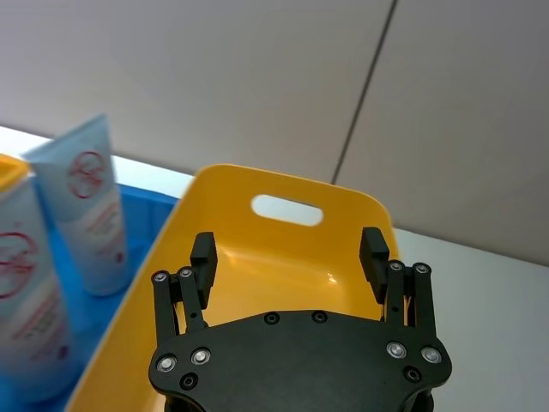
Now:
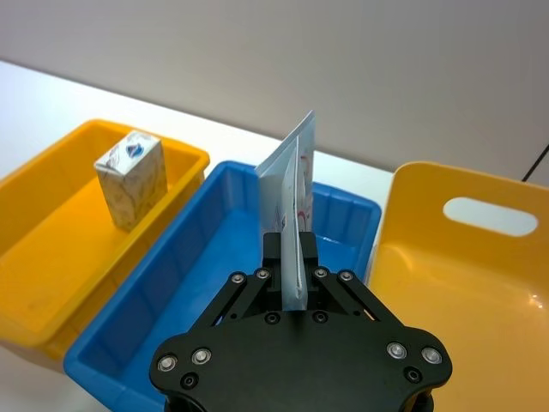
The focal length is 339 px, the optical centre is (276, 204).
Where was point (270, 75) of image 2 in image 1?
[106, 94]
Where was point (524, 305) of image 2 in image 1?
[326, 284]
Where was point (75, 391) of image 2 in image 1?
out of view
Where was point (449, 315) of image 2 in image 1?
[263, 300]
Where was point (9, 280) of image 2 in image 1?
out of view
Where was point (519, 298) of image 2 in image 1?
[322, 279]
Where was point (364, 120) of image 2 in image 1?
[199, 137]
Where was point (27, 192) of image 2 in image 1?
out of view
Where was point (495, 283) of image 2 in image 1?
[303, 270]
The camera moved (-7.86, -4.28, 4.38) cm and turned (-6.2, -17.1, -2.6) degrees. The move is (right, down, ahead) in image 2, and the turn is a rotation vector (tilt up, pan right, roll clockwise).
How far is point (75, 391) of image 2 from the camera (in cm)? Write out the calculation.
Same point in image 1: out of view, so can't triangulate
Estimated depth ≈ 28.5 cm
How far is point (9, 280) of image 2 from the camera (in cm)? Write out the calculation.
Same point in image 1: out of view, so can't triangulate
Estimated depth ≈ 35.2 cm
